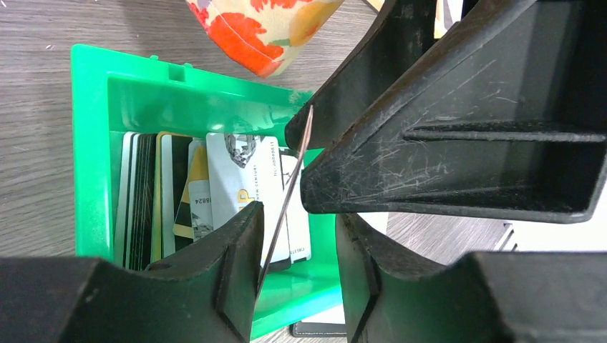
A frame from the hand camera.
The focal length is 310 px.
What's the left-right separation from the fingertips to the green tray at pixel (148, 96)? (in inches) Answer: 2.5in left
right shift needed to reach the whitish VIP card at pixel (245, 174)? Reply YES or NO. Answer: NO
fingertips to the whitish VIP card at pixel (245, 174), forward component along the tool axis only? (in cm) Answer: Approximately 4.5cm
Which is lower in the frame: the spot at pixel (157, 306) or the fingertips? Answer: The spot at pixel (157, 306)
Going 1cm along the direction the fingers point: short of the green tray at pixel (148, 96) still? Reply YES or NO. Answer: YES
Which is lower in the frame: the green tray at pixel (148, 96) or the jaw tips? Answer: The jaw tips
